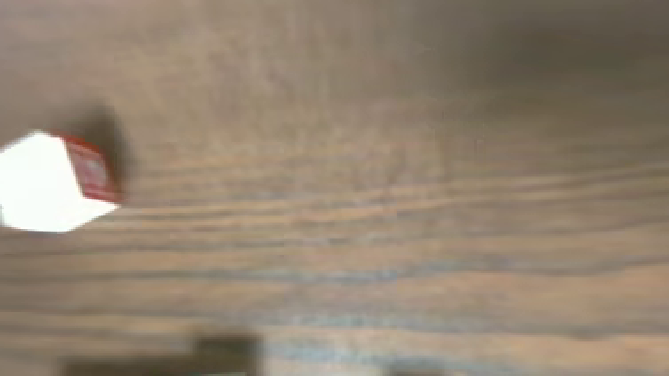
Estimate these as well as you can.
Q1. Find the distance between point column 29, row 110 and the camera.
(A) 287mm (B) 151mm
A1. A

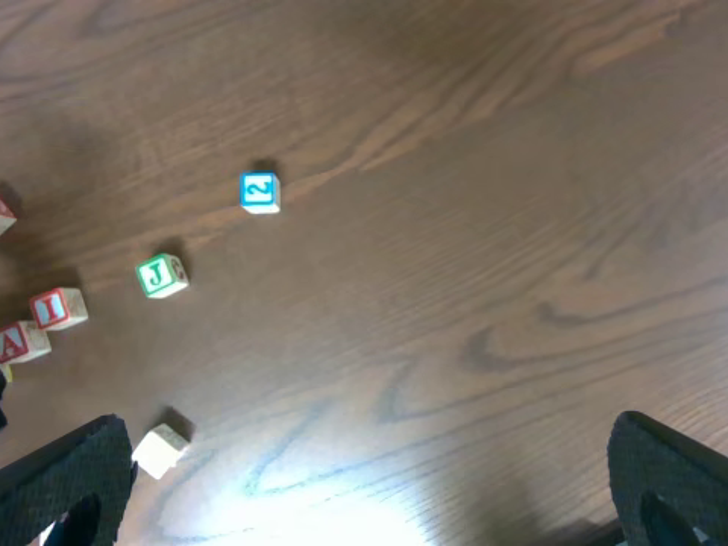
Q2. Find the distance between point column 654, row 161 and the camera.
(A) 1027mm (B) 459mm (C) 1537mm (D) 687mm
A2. B

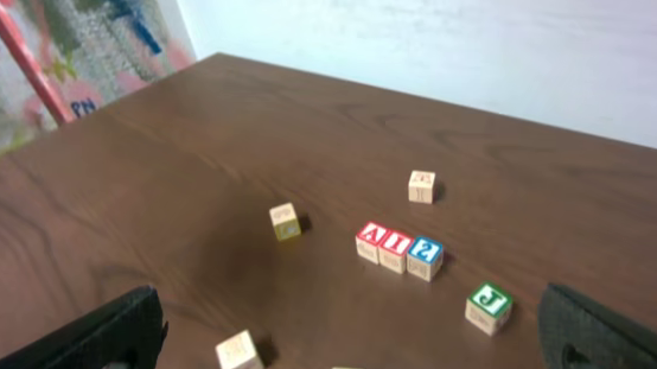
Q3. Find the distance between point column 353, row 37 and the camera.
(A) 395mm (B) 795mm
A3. B

